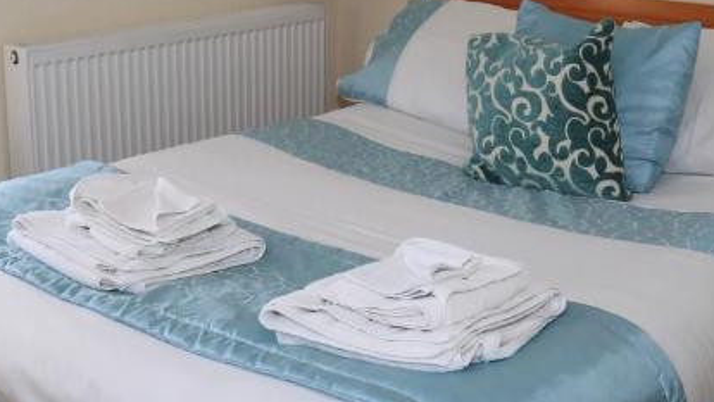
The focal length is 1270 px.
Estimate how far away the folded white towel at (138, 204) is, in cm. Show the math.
Edge pixels: (68, 199), (229, 221)
Actual size ≈ 32.6 cm
Apparent size = √((229 - 68)² + (221 - 199)²) = 162 px
Distance from the camera = focal length · actual size / apparent size = 1270 · 32.6 / 162 = 255.6 cm
